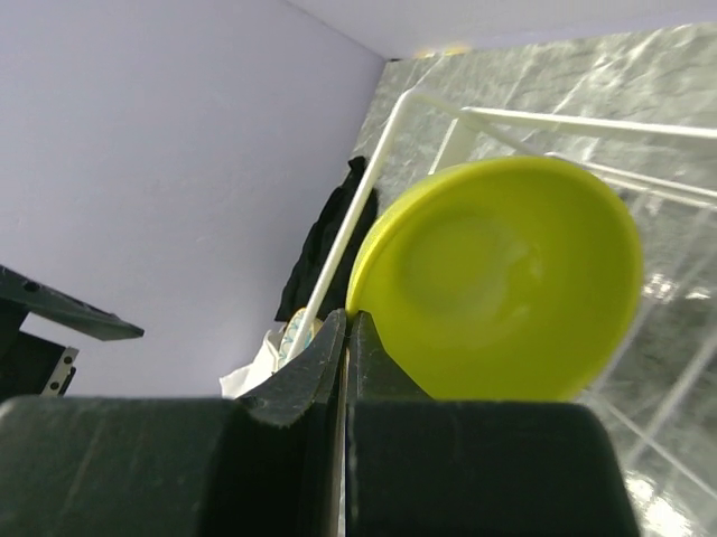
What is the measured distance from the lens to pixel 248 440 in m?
0.041

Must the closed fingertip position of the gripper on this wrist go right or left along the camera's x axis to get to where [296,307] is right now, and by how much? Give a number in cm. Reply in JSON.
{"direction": "left", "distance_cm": 9.9}

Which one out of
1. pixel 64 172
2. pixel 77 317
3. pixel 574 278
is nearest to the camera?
pixel 574 278

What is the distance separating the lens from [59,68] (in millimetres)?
577

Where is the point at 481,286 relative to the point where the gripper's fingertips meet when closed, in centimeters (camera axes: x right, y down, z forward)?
(5.5, -0.9, 4.3)

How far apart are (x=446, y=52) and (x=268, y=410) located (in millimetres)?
487

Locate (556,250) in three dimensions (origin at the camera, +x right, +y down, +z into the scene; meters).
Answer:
(0.077, -0.007, 0.178)

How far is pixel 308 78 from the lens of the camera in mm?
666

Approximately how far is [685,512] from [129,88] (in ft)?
2.357

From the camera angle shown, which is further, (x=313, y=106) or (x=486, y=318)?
(x=313, y=106)

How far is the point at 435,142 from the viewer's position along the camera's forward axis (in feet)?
1.458

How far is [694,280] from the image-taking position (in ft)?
0.640

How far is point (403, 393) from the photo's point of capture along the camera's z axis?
81 millimetres

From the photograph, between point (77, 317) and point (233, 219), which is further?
point (233, 219)

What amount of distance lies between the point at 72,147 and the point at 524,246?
66.4cm

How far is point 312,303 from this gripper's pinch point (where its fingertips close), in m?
0.062

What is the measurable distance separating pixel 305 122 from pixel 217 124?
0.131m

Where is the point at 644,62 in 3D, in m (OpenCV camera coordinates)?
(0.158, -0.116, 0.247)

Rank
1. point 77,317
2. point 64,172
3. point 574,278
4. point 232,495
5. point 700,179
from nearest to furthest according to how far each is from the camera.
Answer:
point 232,495 → point 574,278 → point 700,179 → point 77,317 → point 64,172

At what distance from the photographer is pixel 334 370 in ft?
0.311

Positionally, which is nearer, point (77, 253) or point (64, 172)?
point (64, 172)

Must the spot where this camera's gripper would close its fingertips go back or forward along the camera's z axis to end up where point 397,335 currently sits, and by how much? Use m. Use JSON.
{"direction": "forward", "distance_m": 0.035}

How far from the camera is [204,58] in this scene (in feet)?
2.031

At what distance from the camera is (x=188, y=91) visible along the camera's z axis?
2.059ft

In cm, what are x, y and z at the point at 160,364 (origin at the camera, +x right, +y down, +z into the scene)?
(-36.1, 17.2, 76.7)

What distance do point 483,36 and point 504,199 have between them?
307mm

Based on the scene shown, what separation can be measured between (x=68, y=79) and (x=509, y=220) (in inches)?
25.76
